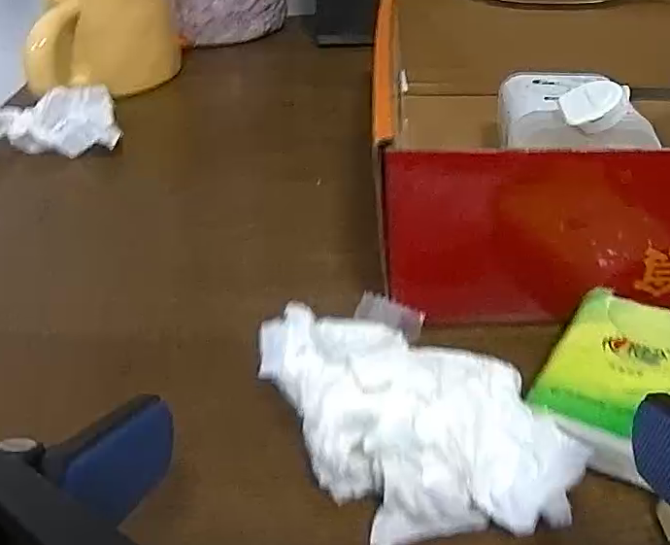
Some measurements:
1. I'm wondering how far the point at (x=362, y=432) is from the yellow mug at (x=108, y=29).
366 mm
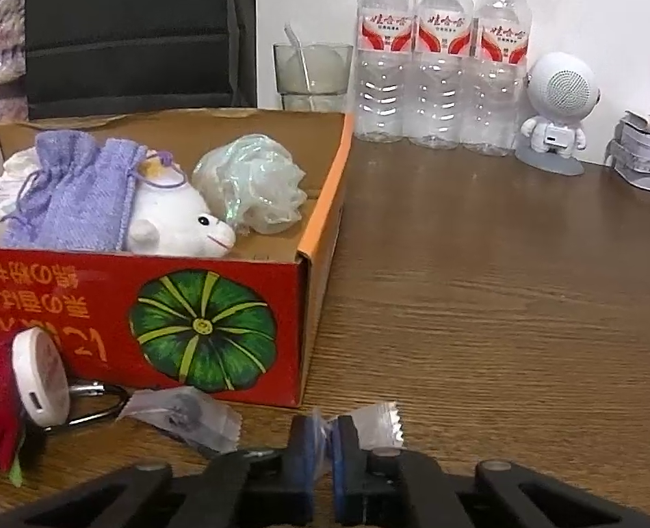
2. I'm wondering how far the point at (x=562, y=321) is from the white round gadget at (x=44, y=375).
263 mm
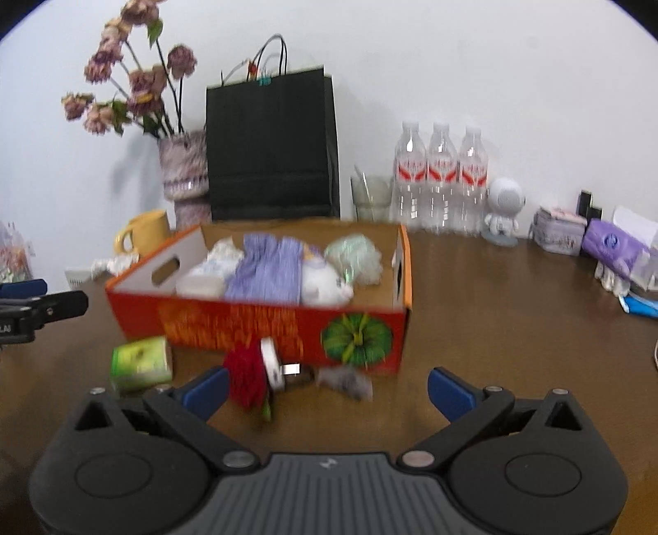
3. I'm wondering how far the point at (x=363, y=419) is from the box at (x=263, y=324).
113 mm
